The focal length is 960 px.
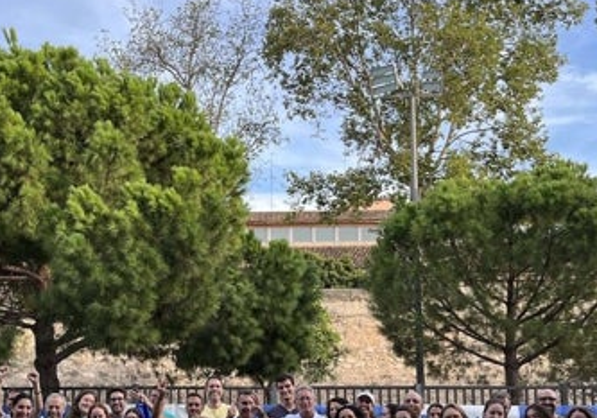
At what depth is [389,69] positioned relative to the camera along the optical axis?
22.6m

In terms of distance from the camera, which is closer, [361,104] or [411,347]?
[411,347]

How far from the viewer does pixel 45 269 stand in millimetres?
17661

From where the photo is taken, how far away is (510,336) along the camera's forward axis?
1899cm

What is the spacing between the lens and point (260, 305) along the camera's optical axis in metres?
18.8

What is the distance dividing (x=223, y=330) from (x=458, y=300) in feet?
15.3

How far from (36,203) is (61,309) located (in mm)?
1926

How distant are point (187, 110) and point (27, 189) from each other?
4.07 m

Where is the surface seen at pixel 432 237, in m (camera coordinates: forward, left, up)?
(19.17, -2.61, -0.57)

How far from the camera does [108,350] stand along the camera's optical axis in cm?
1715

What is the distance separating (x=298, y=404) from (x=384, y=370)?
22.2 m

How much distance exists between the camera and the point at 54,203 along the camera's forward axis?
16855 millimetres

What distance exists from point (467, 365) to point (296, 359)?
360 cm

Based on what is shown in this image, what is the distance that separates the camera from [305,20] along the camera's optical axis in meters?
28.6

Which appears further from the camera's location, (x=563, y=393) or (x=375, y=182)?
(x=375, y=182)

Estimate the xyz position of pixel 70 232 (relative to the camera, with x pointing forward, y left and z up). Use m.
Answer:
(15.71, 3.76, -0.37)

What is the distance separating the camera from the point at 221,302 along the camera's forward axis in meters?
18.2

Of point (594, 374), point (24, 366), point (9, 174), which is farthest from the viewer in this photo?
point (24, 366)

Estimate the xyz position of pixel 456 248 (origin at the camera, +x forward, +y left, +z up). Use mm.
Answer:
(19176, -3058, -783)

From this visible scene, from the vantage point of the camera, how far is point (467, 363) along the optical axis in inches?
798

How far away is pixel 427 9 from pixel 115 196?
1354 cm

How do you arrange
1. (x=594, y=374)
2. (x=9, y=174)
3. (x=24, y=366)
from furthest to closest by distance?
(x=24, y=366), (x=594, y=374), (x=9, y=174)
